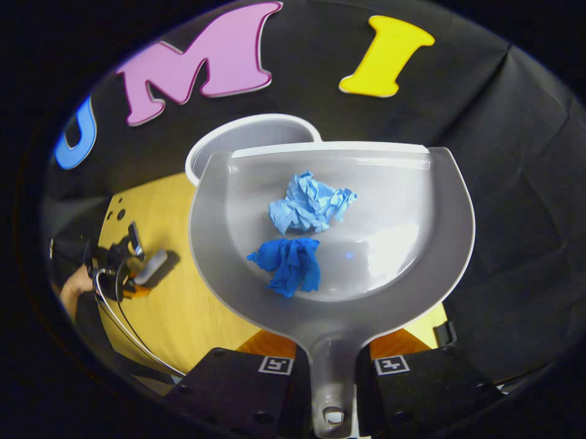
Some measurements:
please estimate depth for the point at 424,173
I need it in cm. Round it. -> I'd say 13 cm.
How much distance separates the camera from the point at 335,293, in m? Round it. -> About 0.13 m.
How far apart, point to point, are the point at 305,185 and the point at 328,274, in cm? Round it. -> Looks like 7 cm.
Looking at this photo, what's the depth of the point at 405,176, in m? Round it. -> I'd say 0.13 m.
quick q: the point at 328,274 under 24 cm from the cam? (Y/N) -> Y
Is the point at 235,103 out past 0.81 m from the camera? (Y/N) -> N
